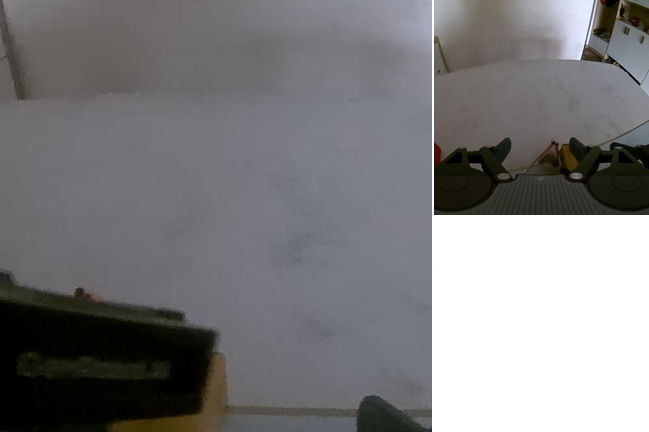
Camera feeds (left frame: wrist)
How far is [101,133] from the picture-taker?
1.222ft

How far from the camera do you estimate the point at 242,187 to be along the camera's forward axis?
298 mm

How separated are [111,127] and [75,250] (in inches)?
5.67

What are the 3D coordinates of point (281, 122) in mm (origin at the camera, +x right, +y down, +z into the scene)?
(50, -73, 365)

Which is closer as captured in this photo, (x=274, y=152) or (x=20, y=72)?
(x=274, y=152)

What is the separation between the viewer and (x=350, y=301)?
0.220m

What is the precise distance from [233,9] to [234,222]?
0.826 m

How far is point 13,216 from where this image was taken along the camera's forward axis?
0.971 ft

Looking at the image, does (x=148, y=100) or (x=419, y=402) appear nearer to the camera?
(x=419, y=402)

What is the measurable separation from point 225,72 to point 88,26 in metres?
0.328

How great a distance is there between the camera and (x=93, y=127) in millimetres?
381

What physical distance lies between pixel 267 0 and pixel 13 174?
78.1cm

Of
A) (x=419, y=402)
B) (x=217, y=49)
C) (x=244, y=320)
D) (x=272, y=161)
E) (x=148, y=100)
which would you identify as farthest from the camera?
(x=217, y=49)

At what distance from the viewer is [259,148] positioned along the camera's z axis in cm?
33.6

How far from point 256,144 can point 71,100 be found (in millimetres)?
196

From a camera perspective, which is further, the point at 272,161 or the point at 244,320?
the point at 272,161

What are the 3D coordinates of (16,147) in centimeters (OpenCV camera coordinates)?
(-16.3, -6.1, 37.2)

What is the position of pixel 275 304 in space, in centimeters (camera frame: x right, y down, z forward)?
(2.8, 4.1, 22.2)

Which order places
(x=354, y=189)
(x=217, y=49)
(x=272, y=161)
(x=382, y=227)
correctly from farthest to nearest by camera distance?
(x=217, y=49) > (x=272, y=161) > (x=354, y=189) > (x=382, y=227)

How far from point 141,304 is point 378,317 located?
0.369 feet

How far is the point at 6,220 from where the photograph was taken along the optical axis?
29.2 centimetres

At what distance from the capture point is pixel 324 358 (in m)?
0.196

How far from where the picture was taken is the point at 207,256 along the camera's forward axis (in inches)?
9.90
